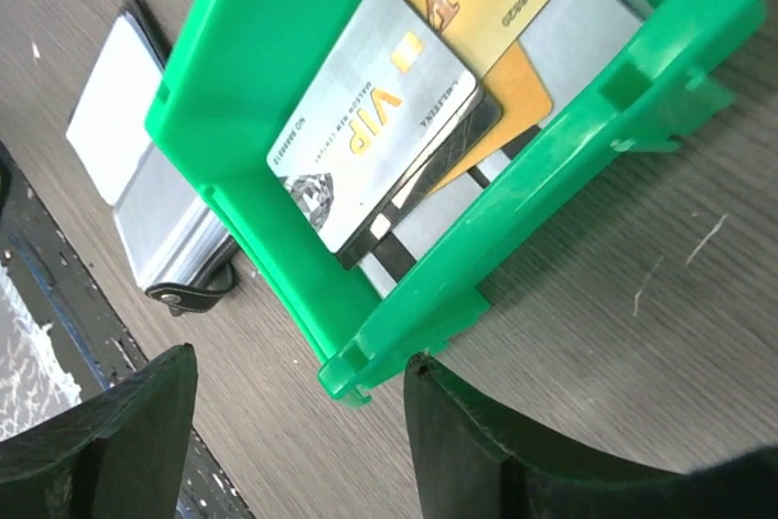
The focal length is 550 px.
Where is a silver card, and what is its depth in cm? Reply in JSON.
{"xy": [392, 87], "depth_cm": 18.9}
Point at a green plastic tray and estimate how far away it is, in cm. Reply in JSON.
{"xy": [261, 32], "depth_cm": 18.5}
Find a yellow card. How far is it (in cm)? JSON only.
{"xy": [479, 13], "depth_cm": 16.7}
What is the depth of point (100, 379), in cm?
42.6
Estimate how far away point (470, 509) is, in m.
0.090
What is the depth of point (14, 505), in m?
0.058
